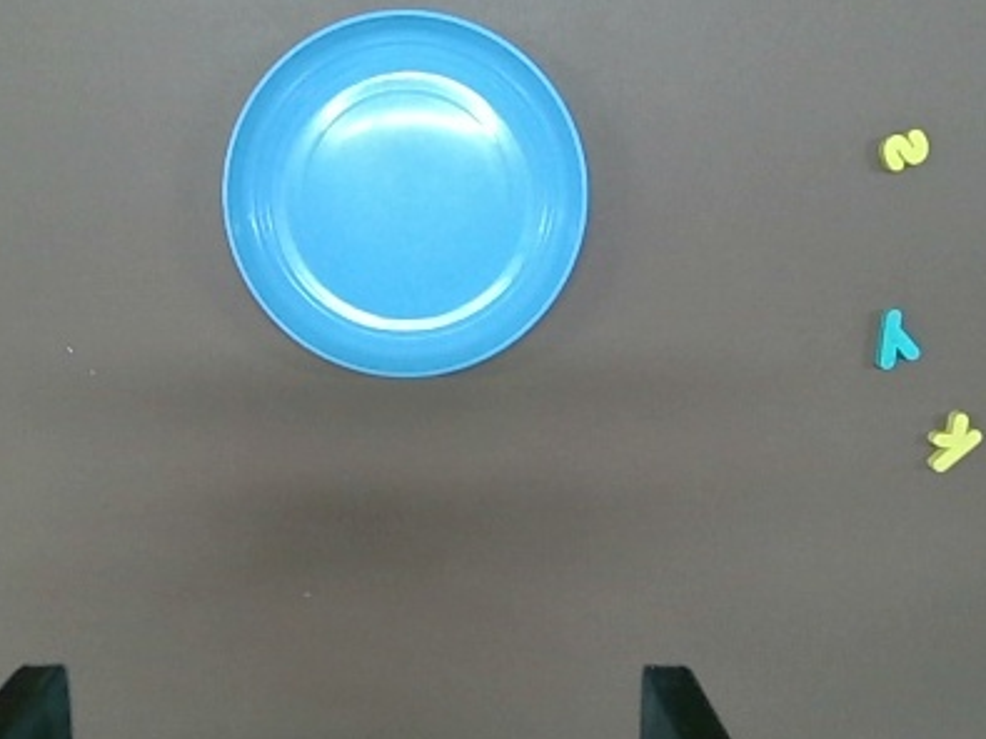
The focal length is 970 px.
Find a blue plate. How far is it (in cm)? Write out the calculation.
Pixel: (403, 173)
Endpoints: (277, 64), (533, 320)
Size in pixels = √((533 − 277)² + (320 − 64)²) = 362 px
Real size ≈ 19.6 cm
Distance = focal length × real size ÷ size in pixels = 970 × 19.6 ÷ 362 = 52.5 cm
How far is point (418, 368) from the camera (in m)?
0.542
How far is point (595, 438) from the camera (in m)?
0.569
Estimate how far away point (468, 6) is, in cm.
53.1
